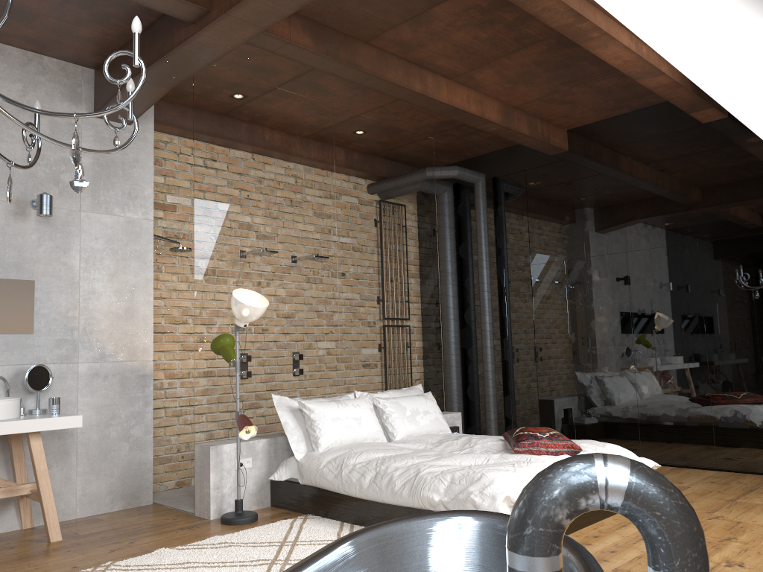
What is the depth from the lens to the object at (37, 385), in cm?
451.2
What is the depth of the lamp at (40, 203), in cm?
464.4
